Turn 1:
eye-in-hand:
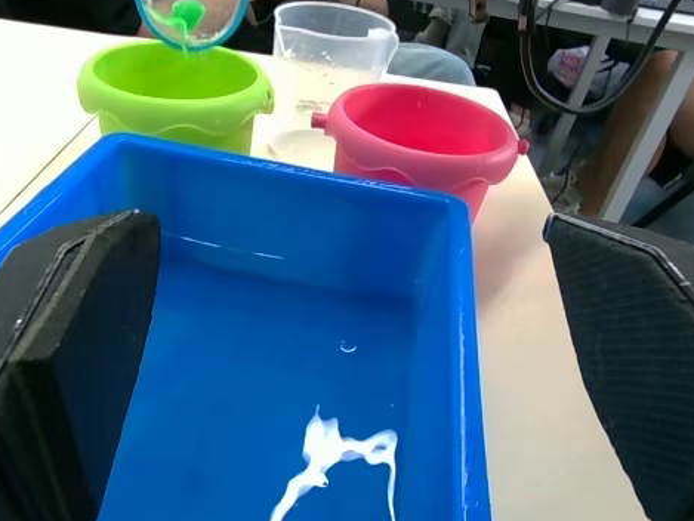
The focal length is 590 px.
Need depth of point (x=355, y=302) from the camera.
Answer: 31.8 centimetres
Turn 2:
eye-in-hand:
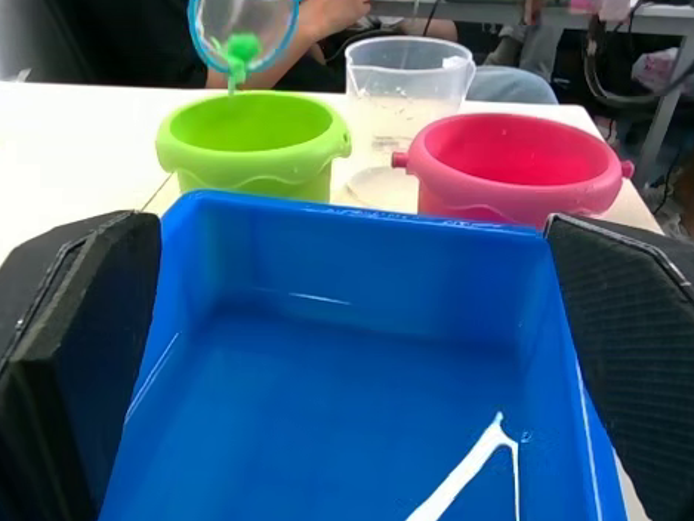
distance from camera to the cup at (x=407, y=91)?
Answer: 41.3 centimetres
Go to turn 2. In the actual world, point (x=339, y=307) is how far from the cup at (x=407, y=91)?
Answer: 18.4 centimetres
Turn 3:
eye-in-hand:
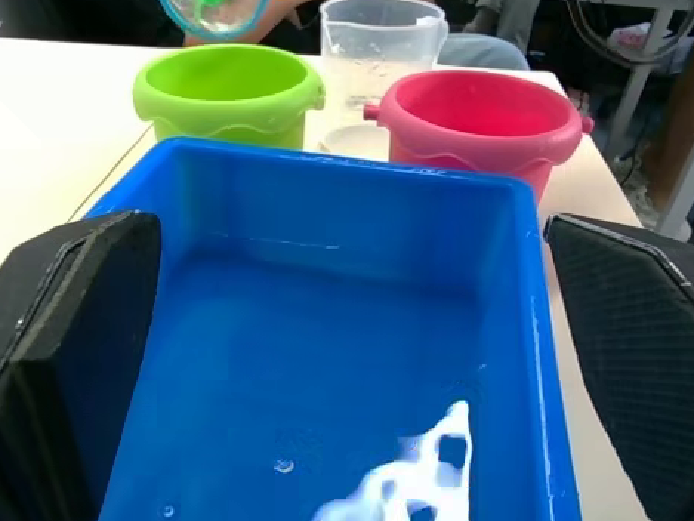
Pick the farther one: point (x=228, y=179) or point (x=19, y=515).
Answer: Point (x=228, y=179)
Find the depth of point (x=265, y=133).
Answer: 32.6 centimetres
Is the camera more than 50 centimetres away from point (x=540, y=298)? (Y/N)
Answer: N
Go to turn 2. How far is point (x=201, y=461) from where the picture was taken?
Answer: 24.1 centimetres
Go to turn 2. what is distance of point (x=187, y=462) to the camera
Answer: 24.0 centimetres
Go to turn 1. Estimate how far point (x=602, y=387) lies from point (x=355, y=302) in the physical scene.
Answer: 23.6 centimetres
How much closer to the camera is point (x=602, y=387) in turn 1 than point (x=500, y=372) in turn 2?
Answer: 19.9 centimetres
